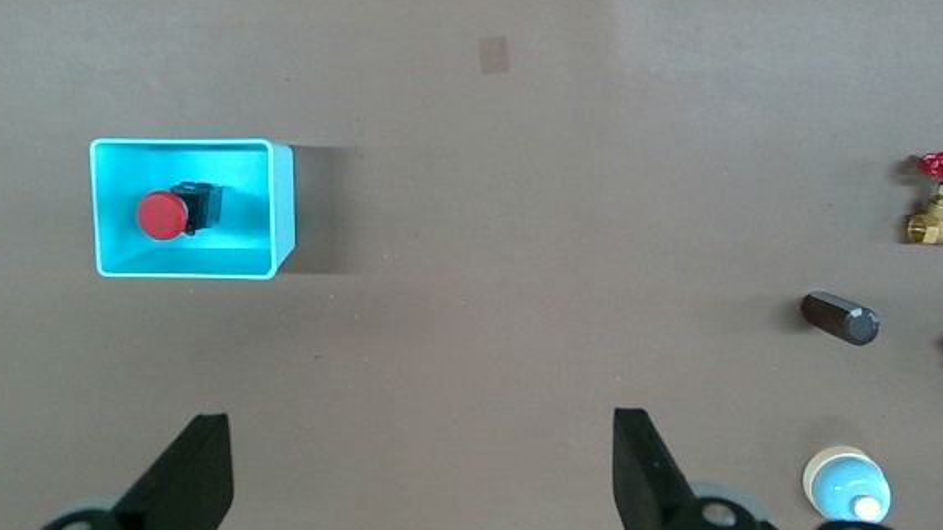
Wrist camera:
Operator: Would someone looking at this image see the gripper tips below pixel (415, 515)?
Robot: no
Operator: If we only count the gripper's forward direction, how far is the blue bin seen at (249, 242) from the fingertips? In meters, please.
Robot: 0.403 m
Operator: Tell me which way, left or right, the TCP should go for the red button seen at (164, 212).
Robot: left
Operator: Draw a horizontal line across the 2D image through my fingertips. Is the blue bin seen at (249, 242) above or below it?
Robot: above
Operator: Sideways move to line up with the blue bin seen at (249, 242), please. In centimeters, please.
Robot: left 18.2 cm
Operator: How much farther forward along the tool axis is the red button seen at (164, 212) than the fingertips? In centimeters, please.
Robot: 32.8 cm
